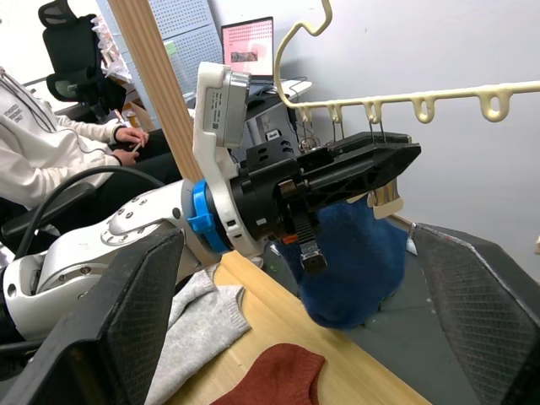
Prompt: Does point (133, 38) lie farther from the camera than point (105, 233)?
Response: Yes

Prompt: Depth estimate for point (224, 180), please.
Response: Around 20.2 centimeters.

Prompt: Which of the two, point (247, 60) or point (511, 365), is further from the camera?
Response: It would be point (247, 60).

